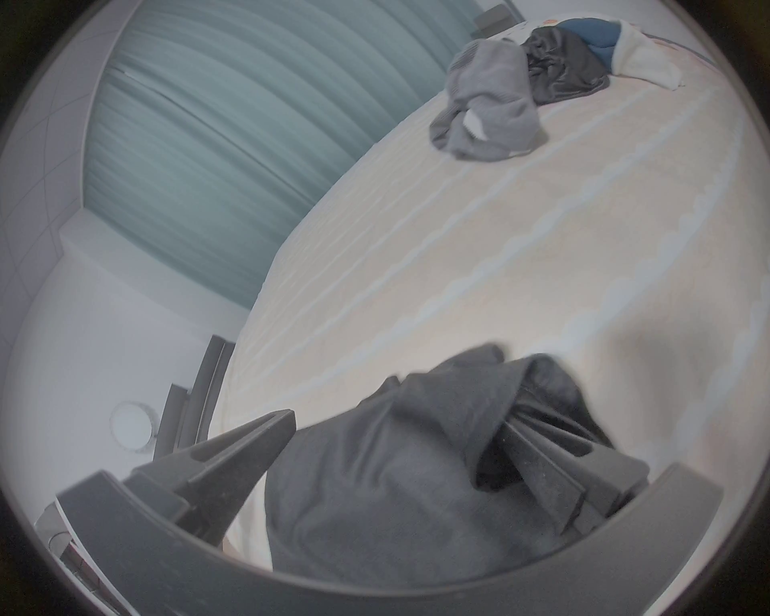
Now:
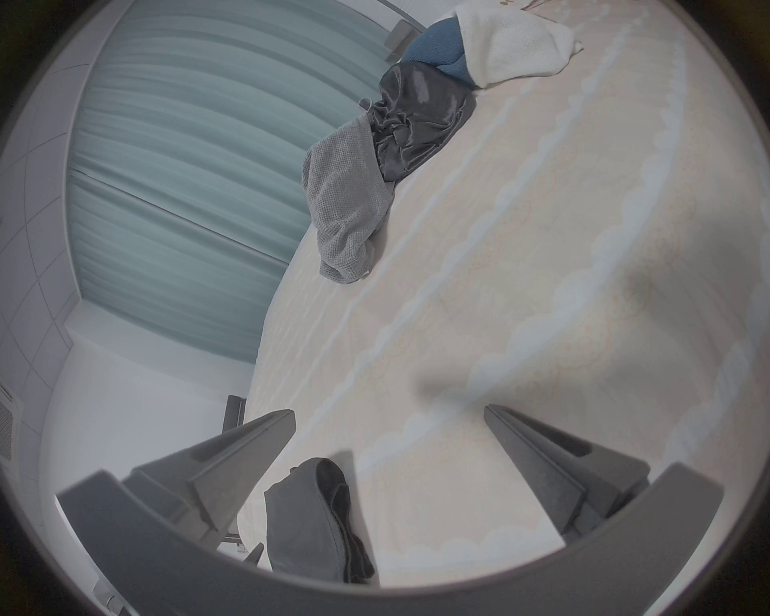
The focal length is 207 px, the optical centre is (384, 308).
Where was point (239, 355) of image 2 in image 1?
[231, 295]
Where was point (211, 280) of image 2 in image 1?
[225, 205]
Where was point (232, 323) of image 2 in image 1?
[234, 257]
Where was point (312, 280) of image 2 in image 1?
[391, 183]
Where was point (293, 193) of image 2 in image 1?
[341, 130]
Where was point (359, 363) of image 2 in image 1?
[560, 207]
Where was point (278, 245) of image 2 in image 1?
[308, 182]
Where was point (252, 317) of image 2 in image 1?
[258, 254]
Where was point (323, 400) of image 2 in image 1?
[474, 262]
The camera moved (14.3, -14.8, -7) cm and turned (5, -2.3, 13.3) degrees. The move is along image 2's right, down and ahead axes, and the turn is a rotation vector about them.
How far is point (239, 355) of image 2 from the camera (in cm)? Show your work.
In image 1: (231, 295)
Lens distortion: too large to triangulate
Depth by eye ≈ 212.1 cm
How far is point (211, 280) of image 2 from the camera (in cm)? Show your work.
In image 1: (225, 205)
Lens distortion: too large to triangulate
Depth by eye ≈ 142.2 cm
